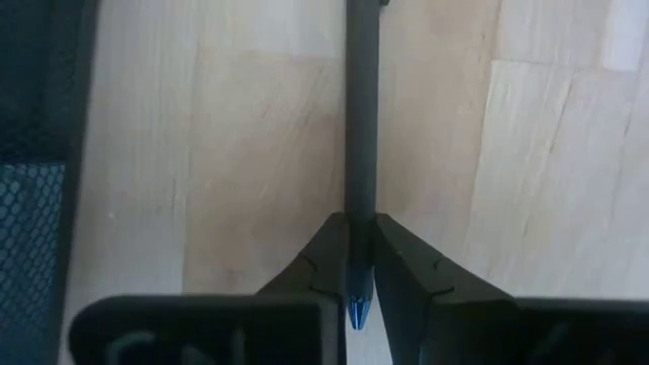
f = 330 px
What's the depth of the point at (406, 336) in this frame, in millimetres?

Looks like 71 millimetres.

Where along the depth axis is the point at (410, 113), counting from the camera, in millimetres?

The camera is 95 millimetres from the point at (410, 113).

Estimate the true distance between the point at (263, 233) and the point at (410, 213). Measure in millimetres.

Somewhere around 45 millimetres.

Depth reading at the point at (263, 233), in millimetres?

Somewhere near 100 millimetres.

